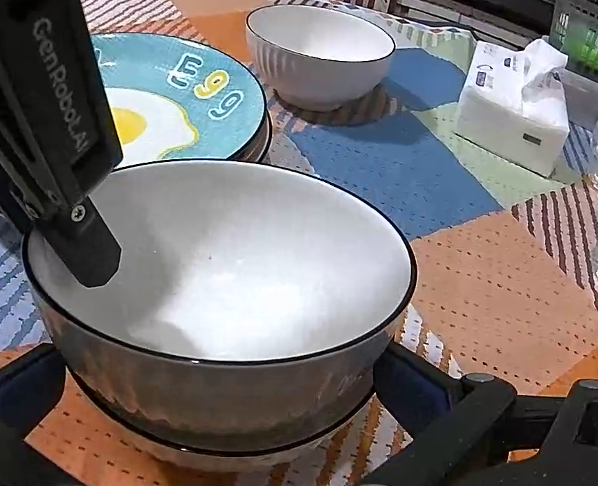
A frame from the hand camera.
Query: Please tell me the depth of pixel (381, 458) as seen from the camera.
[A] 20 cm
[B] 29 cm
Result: [A] 20 cm
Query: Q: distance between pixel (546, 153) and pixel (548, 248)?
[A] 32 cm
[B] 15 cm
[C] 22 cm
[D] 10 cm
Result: [D] 10 cm
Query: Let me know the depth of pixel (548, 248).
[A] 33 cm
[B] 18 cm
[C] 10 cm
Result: [A] 33 cm
